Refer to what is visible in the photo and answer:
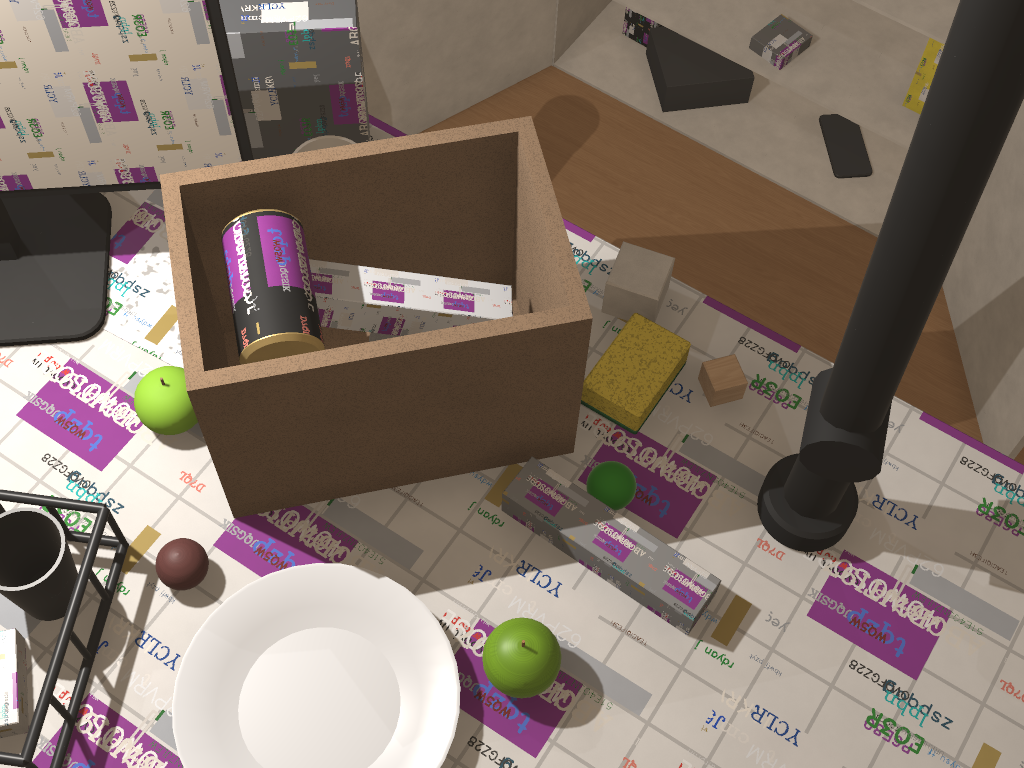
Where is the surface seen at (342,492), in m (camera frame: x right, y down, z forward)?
(-0.146, 0.093, 1.159)

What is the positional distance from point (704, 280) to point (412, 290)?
132.3 cm

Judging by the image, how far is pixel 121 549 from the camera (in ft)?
3.70

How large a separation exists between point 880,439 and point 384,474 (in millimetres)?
410

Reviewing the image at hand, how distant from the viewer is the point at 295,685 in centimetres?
108.0

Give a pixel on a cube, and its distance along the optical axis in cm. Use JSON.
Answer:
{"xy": [722, 380], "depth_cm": 120.0}

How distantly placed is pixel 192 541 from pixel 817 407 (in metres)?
0.51

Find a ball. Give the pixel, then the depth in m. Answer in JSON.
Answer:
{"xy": [182, 564], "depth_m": 1.090}

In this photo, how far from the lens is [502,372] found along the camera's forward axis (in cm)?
104.3

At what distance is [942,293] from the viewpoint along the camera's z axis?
94.01 inches

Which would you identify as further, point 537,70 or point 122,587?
point 537,70

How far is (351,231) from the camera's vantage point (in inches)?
45.50

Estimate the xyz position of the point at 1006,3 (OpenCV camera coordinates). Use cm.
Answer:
(23.5, -18.0, 64.0)

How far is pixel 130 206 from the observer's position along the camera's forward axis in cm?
131.8

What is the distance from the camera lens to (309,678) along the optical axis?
1.08 meters

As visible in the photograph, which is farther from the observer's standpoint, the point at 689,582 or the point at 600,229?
the point at 600,229

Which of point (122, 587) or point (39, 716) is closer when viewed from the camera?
point (39, 716)

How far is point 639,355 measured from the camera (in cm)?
120.5

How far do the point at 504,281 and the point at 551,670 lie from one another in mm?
393
